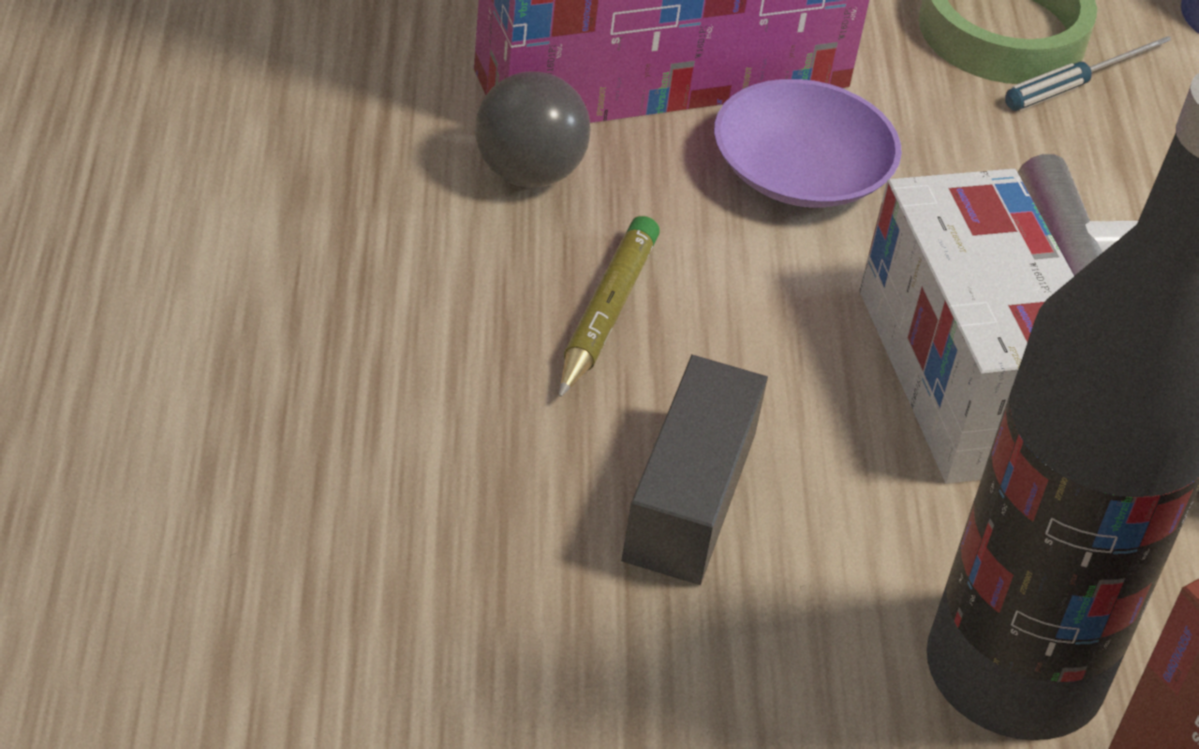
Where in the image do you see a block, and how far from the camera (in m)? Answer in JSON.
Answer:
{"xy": [694, 469], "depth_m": 0.920}

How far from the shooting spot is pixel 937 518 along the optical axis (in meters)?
0.97

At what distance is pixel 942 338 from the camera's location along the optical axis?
0.97 metres

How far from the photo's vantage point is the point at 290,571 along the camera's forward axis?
912 millimetres

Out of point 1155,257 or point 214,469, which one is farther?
point 214,469

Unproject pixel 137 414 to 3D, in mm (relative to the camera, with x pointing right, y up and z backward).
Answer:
(-202, -17, -964)

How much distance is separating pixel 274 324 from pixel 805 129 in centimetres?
30.4

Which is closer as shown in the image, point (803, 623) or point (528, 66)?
point (803, 623)

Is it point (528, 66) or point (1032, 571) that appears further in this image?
point (528, 66)

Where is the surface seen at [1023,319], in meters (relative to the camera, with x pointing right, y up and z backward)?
(0.184, 0.024, -0.956)

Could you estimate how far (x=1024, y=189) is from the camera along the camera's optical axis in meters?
1.02

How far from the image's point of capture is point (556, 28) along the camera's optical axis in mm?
1081

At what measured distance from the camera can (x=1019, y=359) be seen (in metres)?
0.94

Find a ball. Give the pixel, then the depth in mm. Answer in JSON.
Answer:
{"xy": [532, 129], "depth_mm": 1053}

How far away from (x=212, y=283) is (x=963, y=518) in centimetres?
36.1

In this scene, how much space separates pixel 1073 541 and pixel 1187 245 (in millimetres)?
130

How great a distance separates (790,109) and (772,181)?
52 millimetres

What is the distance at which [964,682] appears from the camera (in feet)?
2.90

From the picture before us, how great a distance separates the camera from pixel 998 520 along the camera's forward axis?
0.83 m
